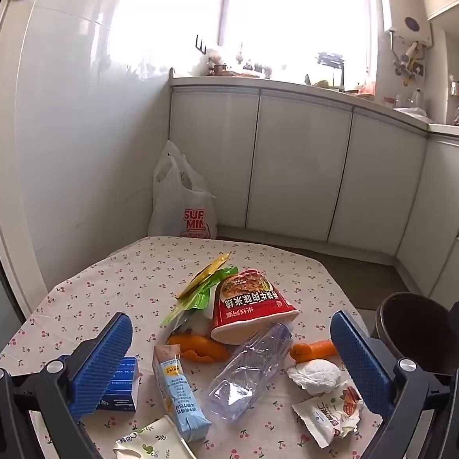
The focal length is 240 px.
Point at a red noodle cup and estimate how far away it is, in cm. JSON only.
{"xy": [248, 303], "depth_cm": 33.8}
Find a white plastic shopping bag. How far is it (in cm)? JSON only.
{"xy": [182, 198], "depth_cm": 92.5}
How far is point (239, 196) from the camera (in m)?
1.087
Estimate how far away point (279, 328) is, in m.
0.326
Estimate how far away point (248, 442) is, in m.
0.216
